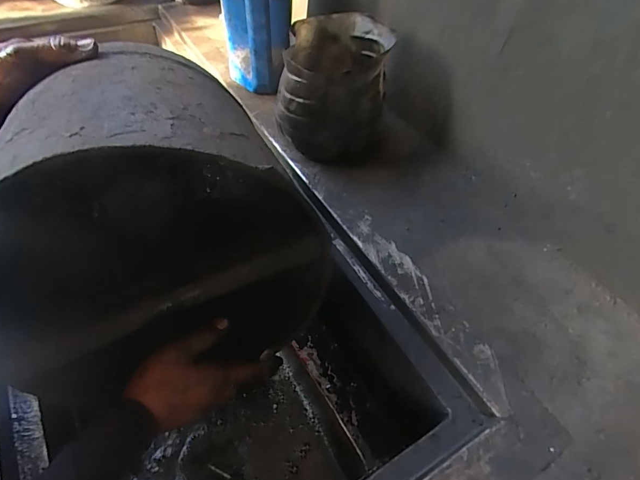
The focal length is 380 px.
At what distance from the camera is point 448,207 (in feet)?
1.872

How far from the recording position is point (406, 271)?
0.498m

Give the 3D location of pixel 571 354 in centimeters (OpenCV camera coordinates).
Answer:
(28.4, 13.2, 44.5)

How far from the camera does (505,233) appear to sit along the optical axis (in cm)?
55.1

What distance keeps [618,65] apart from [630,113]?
0.052 meters

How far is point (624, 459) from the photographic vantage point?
1.240 ft

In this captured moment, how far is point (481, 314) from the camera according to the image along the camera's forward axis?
46.6 centimetres

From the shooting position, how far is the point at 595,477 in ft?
1.202

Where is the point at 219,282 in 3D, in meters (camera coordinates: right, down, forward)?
(-0.088, 0.037, 0.323)

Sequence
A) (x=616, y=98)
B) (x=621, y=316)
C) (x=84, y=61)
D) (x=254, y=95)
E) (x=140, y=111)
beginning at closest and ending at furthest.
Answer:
(x=140, y=111) → (x=84, y=61) → (x=616, y=98) → (x=621, y=316) → (x=254, y=95)

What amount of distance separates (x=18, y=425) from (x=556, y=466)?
0.532m

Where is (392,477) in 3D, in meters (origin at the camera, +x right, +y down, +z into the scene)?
(0.070, 0.234, 0.369)

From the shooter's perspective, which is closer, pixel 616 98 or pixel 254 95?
pixel 616 98

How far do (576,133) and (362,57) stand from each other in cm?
32.4

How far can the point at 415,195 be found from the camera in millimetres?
593

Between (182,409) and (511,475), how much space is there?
1.040 feet

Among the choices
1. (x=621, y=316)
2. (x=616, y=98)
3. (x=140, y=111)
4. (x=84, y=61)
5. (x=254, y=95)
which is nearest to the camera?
(x=140, y=111)

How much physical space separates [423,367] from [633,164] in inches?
12.78

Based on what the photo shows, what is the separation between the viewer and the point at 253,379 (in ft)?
1.332

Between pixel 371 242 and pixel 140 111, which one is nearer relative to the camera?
pixel 140 111

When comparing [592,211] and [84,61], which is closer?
[84,61]

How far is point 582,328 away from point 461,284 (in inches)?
5.60

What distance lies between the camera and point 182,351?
13.96 inches
